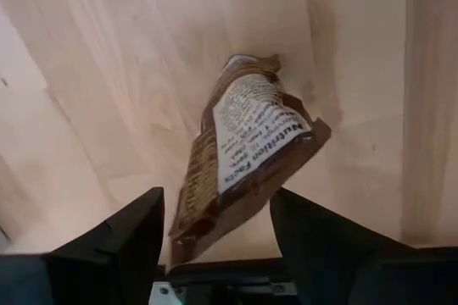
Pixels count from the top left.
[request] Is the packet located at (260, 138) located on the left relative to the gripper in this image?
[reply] no
